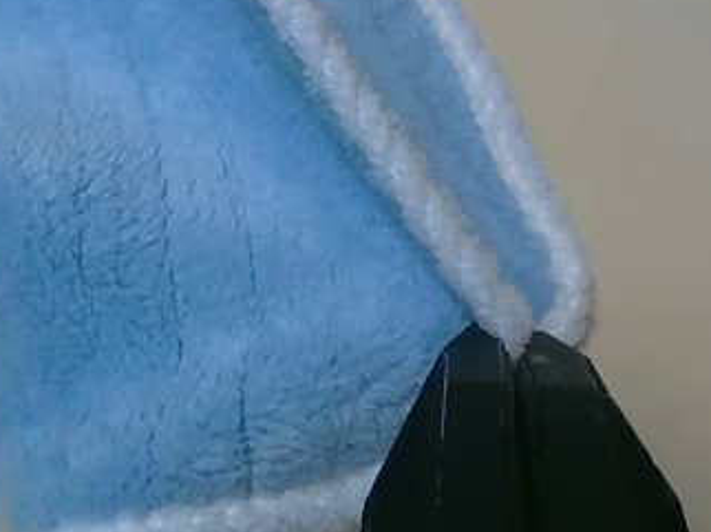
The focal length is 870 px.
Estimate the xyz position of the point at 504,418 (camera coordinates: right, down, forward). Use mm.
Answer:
(17, 18, 100)

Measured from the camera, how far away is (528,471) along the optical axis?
0.093m

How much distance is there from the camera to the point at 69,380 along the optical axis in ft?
0.461

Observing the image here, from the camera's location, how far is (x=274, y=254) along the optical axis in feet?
0.473

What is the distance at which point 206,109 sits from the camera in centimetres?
15.2

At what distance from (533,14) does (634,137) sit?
0.036 m

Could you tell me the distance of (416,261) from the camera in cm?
14.2

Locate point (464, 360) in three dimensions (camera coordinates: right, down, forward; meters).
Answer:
(0.014, 0.013, 0.114)

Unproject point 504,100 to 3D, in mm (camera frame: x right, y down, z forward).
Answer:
(28, -31, 164)

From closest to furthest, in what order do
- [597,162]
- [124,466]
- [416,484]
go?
1. [416,484]
2. [124,466]
3. [597,162]

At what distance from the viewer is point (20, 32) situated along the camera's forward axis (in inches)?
6.12

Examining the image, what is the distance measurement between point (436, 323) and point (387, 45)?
0.057m

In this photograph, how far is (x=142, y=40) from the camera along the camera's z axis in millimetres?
156

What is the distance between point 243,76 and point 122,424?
63 mm

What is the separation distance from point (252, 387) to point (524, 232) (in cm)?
5.6

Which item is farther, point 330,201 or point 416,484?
point 330,201

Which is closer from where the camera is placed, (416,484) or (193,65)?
(416,484)

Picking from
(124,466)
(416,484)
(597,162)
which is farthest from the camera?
(597,162)

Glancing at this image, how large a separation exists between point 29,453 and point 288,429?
0.042 m

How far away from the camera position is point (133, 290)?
0.143 m

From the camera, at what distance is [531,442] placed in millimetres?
96

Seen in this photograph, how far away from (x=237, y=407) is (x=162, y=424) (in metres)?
0.012
